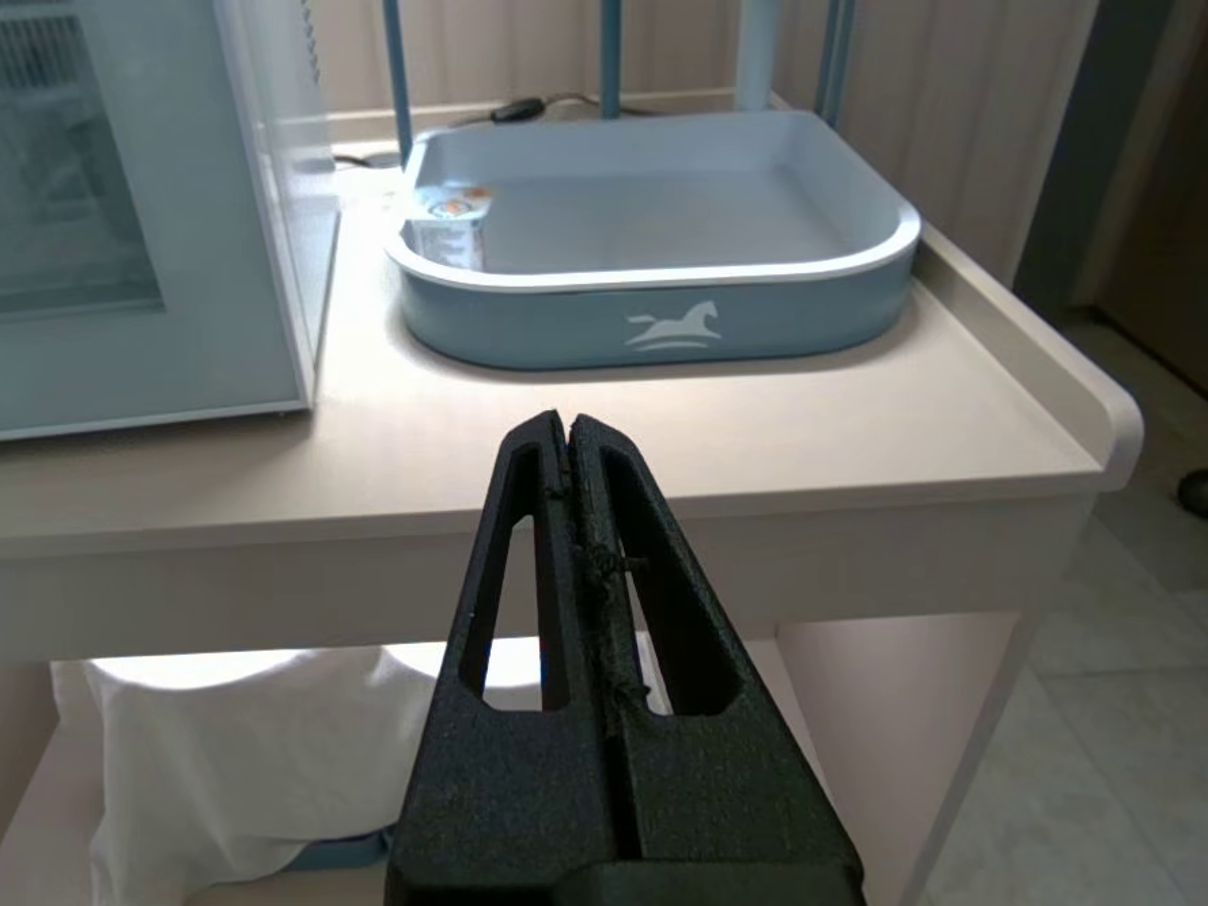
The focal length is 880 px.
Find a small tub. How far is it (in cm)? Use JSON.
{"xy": [699, 239], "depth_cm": 68.5}
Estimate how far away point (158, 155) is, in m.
0.408
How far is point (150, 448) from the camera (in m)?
0.488
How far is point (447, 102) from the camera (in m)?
0.985
